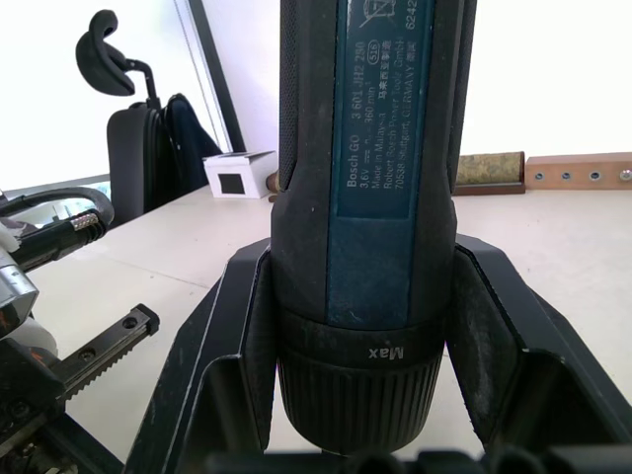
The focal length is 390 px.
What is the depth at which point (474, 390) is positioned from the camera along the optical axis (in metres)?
0.070

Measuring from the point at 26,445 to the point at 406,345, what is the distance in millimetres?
131

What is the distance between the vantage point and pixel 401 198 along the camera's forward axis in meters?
0.065

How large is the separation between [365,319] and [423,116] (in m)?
0.036

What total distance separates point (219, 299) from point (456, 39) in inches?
2.28

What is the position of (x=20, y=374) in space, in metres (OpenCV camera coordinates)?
(-0.095, 0.044, 0.124)

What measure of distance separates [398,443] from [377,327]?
0.105 feet

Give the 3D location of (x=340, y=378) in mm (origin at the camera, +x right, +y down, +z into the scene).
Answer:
(4, 27, 74)

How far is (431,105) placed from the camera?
0.062 m

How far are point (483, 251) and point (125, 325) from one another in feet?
0.535

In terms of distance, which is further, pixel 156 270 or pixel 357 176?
pixel 156 270

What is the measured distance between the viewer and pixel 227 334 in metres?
0.061

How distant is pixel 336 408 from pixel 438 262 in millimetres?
36

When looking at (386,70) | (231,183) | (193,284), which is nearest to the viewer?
(386,70)

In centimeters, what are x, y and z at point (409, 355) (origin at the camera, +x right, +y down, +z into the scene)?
(1.7, 2.2, 7.3)

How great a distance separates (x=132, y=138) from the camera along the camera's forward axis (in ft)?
2.787

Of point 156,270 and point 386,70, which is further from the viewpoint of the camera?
point 156,270

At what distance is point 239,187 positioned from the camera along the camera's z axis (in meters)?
0.730

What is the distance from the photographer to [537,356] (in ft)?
0.188

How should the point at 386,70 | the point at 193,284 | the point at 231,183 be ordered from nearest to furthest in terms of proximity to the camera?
the point at 386,70 < the point at 193,284 < the point at 231,183

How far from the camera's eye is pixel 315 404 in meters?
0.080

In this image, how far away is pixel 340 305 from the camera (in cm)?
7.0

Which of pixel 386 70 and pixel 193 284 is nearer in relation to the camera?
pixel 386 70
